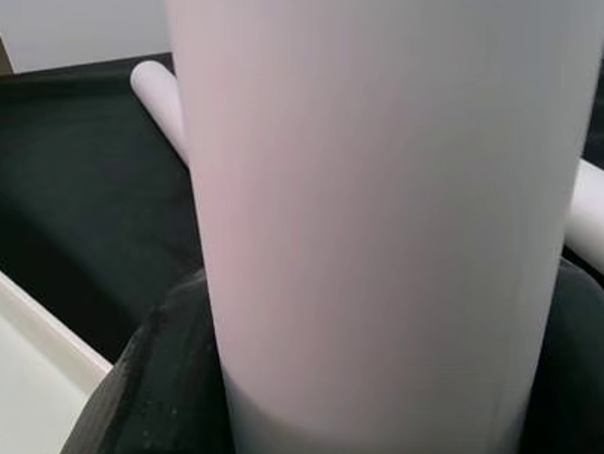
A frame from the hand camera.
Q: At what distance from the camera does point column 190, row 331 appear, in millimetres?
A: 67 millimetres.
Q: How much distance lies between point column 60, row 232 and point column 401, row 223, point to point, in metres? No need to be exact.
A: 0.25 metres.
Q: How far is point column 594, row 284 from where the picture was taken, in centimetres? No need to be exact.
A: 7 centimetres.
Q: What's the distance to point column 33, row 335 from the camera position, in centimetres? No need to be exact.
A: 21 centimetres.
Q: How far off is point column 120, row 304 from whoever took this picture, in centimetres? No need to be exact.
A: 23 centimetres.
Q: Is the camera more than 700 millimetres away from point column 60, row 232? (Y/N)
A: N.
